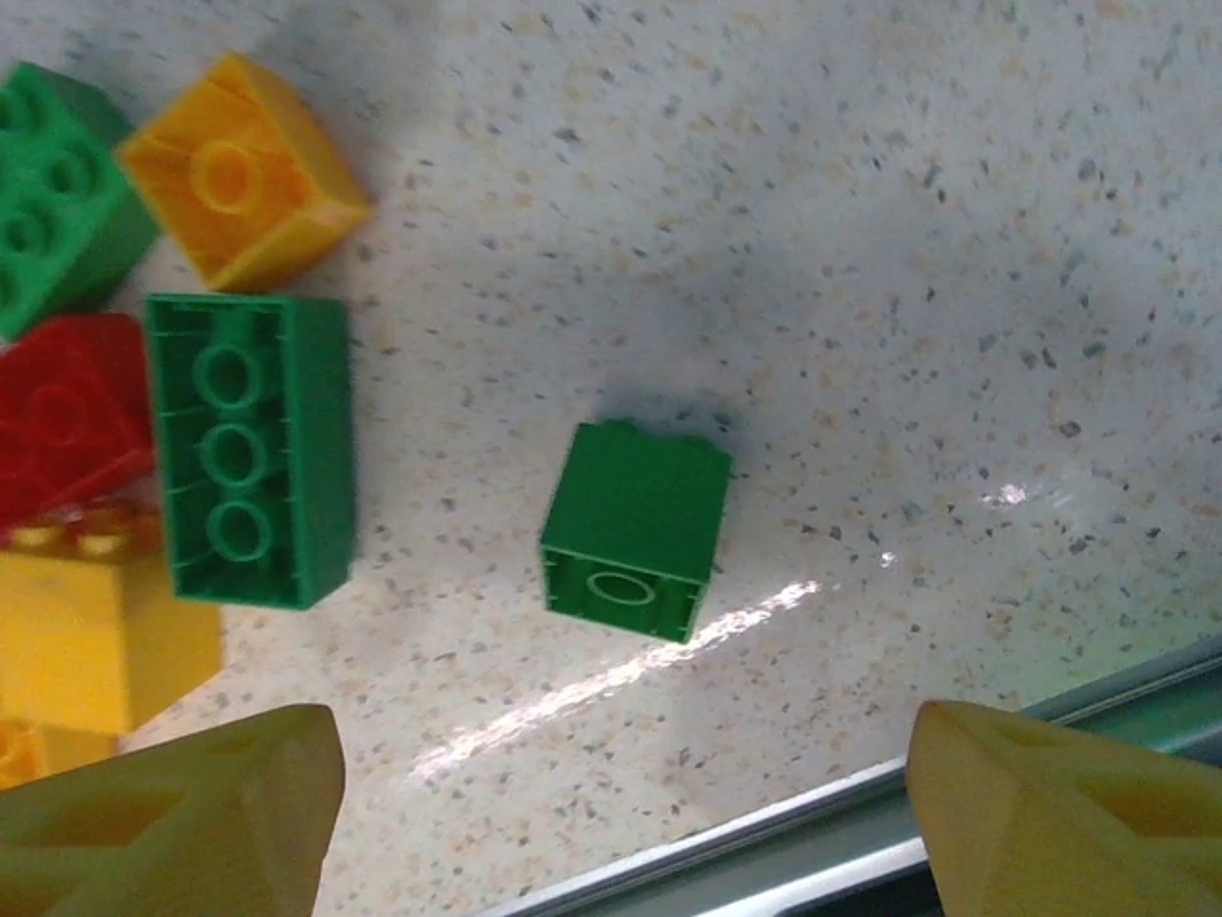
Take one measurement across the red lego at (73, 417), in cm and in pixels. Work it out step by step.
Physical size: about 3.9 cm
Edges: (69, 315), (77, 500)
Size in the image = sqrt((77 - 69)^2 + (500 - 315)^2) = 185 px
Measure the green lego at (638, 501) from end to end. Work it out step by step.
Physical size: about 4.1 cm
Edges: (610, 623), (654, 435)
Size in the image = sqrt((654 - 610)^2 + (623 - 435)^2) = 193 px
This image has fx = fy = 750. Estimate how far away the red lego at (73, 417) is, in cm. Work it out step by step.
Distance = focal length * physical size / size in the image = 750 * 3.9 / 185 = 15.8 cm
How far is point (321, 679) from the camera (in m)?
0.181
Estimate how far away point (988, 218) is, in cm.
14.0
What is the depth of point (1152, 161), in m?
0.134
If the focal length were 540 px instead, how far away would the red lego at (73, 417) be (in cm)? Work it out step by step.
Distance = focal length * physical size / size in the image = 540 * 3.9 / 185 = 11.4 cm
